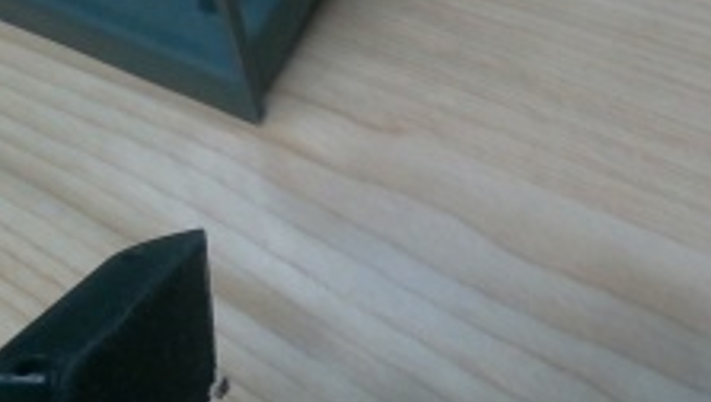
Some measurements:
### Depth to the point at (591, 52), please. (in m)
around 0.179 m

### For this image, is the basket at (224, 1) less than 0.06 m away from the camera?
no

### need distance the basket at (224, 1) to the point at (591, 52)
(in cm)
around 9.4 cm

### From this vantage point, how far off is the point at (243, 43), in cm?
around 16.1 cm

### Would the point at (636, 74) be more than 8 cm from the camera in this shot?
yes

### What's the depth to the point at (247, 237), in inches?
around 6.1 in

